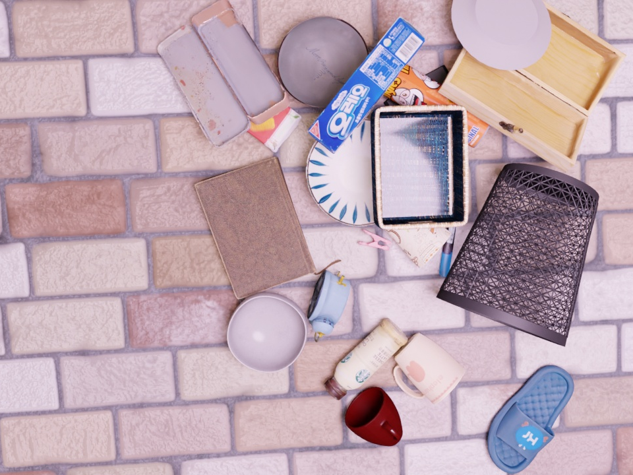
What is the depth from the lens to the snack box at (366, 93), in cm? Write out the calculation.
Edge pixels: (413, 27), (320, 144)
Actual size across the view ≈ 23.2 cm
Size in pixels = √((413 - 320)² + (144 - 27)²) = 149 px
Focal length ≈ 610 px
Distance = focal length · actual size / size in pixels = 610 · 23.2 / 149 = 95.0 cm
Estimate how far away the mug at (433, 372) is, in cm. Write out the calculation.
Edge pixels: (399, 351), (449, 393)
Actual size across the view ≈ 11.5 cm
Size in pixels = √((449 - 399)² + (393 - 351)²) = 65 px
Distance = focal length · actual size / size in pixels = 610 · 11.5 / 65 = 107.9 cm
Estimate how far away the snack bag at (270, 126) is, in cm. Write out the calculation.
Edge pixels: (288, 96), (255, 137)
Actual size across the view ≈ 8.9 cm
Size in pixels = √((288 - 255)² + (137 - 96)²) = 53 px
Distance = focal length · actual size / size in pixels = 610 · 8.9 / 53 = 102.4 cm
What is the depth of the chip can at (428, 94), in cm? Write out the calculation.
Edge pixels: (393, 81), (485, 133)
Actual size across the view ≈ 17.5 cm
Size in pixels = √((485 - 393)² + (133 - 81)²) = 106 px
Distance = focal length · actual size / size in pixels = 610 · 17.5 / 106 = 100.7 cm
